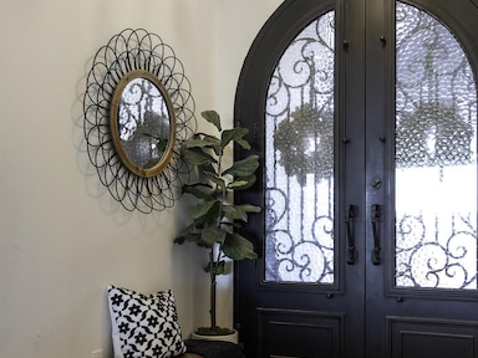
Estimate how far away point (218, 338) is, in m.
3.660
